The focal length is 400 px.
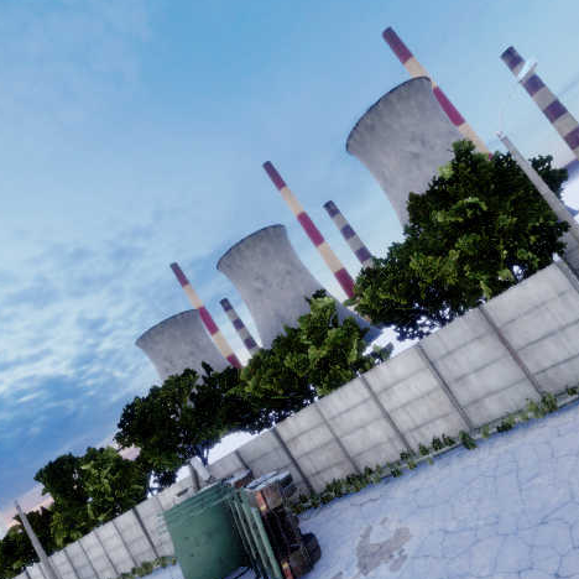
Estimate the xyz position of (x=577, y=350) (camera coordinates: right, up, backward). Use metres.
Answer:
(9.12, -1.94, -11.81)

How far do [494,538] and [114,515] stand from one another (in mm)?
31766

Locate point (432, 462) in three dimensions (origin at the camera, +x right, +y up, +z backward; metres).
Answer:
(5.10, -6.11, -13.63)

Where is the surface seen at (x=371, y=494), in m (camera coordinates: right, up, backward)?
(3.15, -7.70, -14.68)

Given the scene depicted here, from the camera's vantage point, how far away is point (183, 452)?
30124 millimetres

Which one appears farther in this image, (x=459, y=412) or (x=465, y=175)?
(x=465, y=175)

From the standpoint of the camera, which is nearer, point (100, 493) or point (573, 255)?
point (573, 255)

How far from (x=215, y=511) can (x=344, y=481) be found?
557 centimetres

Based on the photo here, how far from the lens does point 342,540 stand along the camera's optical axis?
12.9 metres

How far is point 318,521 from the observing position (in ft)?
51.1

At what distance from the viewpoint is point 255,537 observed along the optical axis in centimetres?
1311

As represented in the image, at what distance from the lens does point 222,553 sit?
16271mm

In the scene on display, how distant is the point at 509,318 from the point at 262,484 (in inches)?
395

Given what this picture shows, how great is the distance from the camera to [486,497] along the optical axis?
9.85m

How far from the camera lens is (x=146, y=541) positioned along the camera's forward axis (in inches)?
1050

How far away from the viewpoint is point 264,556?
12.1 meters

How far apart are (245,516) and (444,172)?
21376mm

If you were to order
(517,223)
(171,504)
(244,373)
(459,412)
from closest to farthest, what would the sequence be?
(459,412) → (517,223) → (244,373) → (171,504)

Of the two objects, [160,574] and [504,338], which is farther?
[160,574]

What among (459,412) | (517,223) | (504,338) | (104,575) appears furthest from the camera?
(104,575)

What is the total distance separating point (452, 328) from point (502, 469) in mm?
4994

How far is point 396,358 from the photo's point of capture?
1514cm

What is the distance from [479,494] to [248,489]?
7500 mm
